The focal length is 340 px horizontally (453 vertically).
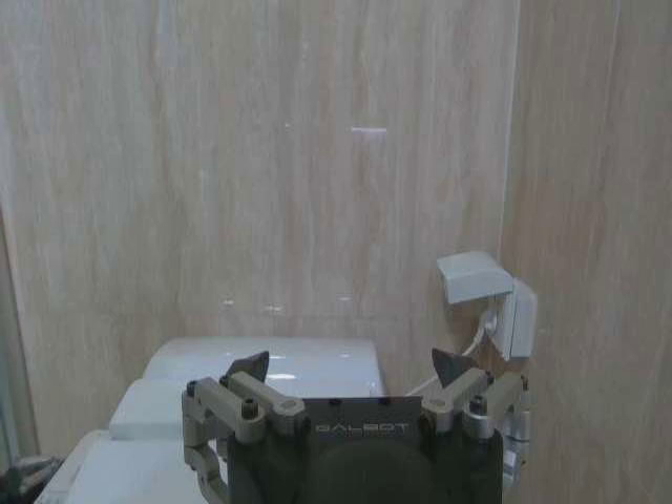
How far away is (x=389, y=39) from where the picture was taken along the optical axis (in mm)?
637

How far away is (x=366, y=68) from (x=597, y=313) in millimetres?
477

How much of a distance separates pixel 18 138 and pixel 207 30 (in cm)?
41.6

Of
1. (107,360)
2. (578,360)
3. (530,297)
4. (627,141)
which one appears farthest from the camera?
(107,360)

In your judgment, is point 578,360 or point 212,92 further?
point 212,92

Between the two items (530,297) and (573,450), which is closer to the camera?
(573,450)

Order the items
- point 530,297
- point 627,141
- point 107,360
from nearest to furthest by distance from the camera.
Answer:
point 627,141, point 530,297, point 107,360

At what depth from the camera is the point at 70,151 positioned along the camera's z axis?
2.209 ft

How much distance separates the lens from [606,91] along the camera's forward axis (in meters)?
0.427

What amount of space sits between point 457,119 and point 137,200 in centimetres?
65.1

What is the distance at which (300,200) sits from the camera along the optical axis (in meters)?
0.687

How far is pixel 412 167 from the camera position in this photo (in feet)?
2.216

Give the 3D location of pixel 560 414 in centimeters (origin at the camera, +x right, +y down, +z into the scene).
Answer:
(33.0, 17.5, 50.4)

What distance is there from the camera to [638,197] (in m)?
0.381

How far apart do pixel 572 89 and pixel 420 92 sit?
0.252 meters

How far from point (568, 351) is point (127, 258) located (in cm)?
81.2

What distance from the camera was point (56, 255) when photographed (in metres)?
0.708

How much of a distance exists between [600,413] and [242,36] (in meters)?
0.721

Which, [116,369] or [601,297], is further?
[116,369]

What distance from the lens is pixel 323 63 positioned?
0.644 metres

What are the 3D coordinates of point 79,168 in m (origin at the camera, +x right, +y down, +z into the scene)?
(-0.524, -0.135, 0.679)

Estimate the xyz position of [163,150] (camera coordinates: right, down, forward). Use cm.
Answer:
(-35.0, -16.0, 67.2)

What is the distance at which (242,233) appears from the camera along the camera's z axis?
699 mm
